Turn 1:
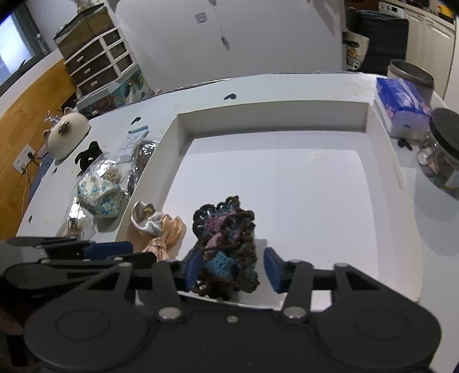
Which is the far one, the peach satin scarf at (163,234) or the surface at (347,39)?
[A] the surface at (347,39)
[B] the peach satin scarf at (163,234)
A
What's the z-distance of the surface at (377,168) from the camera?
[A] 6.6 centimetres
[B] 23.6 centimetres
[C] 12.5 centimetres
B
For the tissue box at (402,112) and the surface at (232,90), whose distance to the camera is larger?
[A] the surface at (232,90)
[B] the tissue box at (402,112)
A
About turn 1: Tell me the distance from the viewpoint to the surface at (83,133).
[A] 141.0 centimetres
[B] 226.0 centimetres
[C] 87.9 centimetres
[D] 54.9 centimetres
D
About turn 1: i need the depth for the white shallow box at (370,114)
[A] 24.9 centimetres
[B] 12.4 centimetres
A
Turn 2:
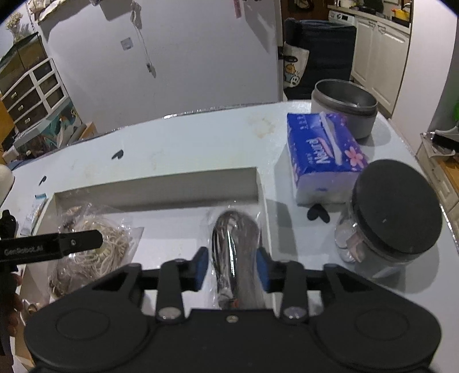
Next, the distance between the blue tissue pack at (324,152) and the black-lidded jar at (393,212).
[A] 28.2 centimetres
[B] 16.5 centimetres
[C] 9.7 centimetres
C
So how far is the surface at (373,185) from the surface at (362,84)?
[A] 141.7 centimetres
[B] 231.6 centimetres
B
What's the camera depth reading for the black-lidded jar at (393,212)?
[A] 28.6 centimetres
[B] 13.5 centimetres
B
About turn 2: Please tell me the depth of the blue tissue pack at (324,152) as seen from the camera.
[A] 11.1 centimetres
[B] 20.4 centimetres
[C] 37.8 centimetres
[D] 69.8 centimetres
B
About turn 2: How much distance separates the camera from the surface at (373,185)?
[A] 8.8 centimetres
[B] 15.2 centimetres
B
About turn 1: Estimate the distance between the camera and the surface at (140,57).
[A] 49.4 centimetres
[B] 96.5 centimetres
B
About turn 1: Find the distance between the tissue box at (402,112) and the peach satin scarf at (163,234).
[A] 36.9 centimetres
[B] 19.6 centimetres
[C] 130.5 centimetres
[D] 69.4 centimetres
A
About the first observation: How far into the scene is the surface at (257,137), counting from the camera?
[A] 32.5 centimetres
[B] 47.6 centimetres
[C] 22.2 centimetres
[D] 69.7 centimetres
A
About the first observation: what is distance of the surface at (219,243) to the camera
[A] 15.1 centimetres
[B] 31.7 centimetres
A
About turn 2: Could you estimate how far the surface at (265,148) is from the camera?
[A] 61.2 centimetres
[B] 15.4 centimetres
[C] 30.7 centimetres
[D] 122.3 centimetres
C
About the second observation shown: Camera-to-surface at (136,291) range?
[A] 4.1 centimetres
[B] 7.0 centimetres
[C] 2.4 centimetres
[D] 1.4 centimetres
B
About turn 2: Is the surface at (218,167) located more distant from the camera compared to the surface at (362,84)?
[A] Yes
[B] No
B
